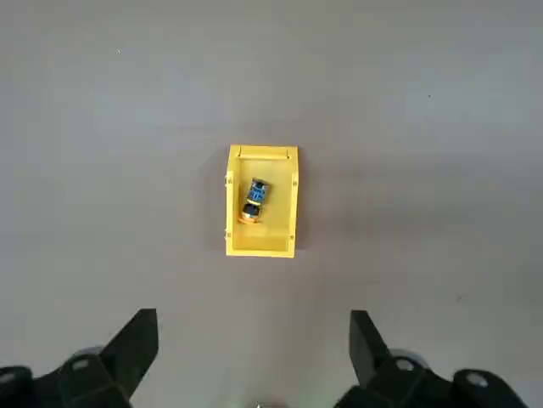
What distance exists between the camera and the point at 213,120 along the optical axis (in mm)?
570

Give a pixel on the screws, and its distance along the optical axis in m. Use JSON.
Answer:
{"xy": [404, 365], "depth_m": 0.095}

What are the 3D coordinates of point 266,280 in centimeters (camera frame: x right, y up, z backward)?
(-1.2, -13.9, -63.8)

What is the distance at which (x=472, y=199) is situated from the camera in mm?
606

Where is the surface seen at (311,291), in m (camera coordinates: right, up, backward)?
(0.076, -0.161, -0.643)

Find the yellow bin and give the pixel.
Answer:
(289, 204)

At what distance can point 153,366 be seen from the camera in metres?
0.68

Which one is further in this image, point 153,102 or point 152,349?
point 153,102

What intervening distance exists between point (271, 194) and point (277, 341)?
0.30m

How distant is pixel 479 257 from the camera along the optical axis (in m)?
0.63

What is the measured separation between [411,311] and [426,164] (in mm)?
292

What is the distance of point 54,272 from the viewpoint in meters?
0.63

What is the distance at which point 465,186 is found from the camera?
60.1 centimetres

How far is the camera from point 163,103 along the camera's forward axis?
0.56 m

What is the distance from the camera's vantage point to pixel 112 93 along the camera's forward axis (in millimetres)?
559

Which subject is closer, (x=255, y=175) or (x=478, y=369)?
(x=255, y=175)

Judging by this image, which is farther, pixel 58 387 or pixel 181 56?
pixel 181 56

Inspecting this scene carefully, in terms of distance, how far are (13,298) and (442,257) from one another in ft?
2.75

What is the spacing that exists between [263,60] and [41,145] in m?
0.42
